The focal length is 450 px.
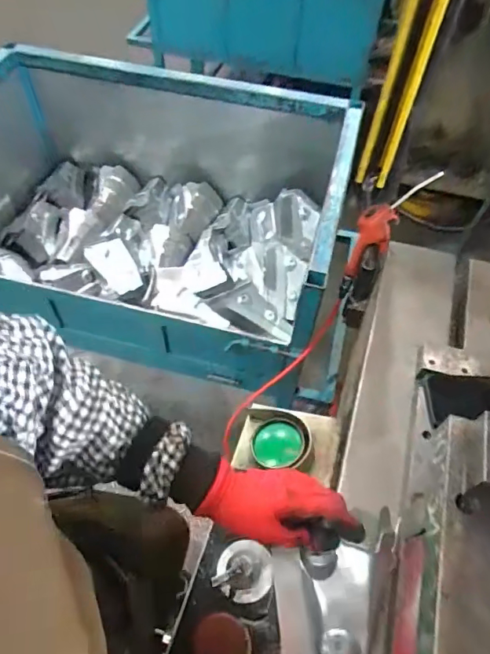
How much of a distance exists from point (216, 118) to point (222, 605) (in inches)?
46.44

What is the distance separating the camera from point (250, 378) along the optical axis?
111.0 centimetres

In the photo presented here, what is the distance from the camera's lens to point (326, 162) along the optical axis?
1.377 m

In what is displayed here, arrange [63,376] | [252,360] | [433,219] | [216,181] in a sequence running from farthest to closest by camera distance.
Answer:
[433,219], [216,181], [252,360], [63,376]

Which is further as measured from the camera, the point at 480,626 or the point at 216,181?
the point at 216,181

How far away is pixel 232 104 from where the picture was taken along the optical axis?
1221 millimetres

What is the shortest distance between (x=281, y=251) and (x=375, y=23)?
6.102ft

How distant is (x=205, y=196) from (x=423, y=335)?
93.0 centimetres

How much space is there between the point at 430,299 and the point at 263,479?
45.1 cm

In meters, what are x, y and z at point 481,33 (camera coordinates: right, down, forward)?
(1.050, -1.290, 2.136)

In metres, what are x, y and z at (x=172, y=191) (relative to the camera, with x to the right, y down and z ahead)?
(-0.226, -0.409, 1.415)

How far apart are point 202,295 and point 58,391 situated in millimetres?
746

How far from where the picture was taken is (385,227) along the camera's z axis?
0.836 m

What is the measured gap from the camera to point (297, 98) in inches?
46.66

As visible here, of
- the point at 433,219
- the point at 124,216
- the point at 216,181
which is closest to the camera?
the point at 124,216

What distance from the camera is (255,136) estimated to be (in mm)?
1310

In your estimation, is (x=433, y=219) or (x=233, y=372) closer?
(x=233, y=372)

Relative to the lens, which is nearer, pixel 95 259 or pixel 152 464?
pixel 152 464

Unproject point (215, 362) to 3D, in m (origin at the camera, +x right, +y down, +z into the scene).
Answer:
(-0.073, 0.092, 1.084)

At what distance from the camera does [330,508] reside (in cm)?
37.9

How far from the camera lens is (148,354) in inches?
44.98

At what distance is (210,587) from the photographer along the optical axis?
1.619ft

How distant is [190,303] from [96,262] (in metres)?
0.298
